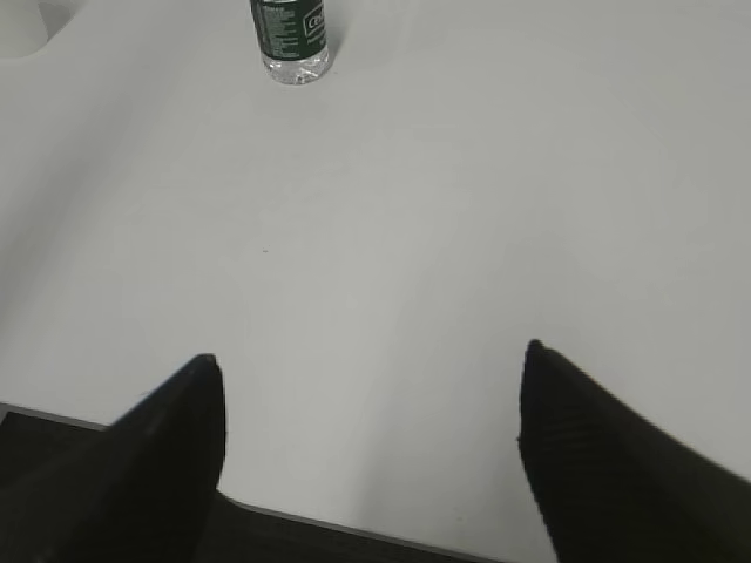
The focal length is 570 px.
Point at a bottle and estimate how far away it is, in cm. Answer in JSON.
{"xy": [290, 26], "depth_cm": 46.4}
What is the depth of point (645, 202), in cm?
44.5
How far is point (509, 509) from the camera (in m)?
0.320
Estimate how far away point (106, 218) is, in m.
0.449
